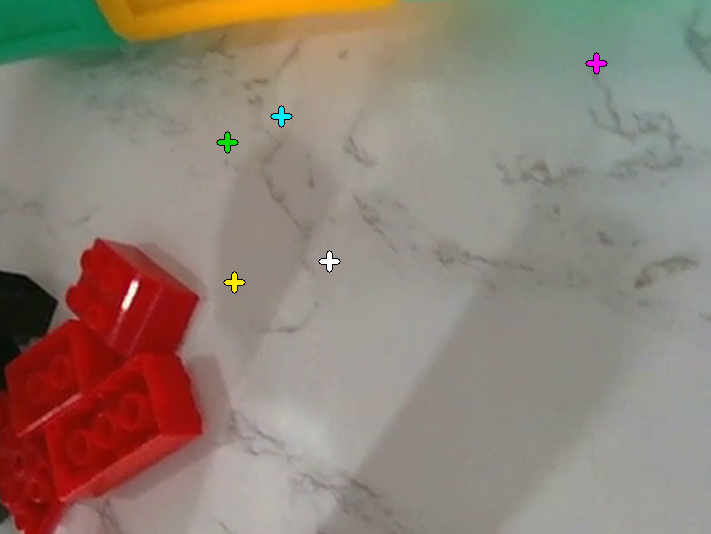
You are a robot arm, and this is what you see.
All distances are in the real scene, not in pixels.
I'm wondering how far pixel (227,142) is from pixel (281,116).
2.7 cm
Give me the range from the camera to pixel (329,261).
24.4 cm
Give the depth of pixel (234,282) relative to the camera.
26.6 cm
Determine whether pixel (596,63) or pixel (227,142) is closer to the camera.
Pixel (596,63)
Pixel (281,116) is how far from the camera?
26.6 cm
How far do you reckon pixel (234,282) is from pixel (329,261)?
4.2 cm
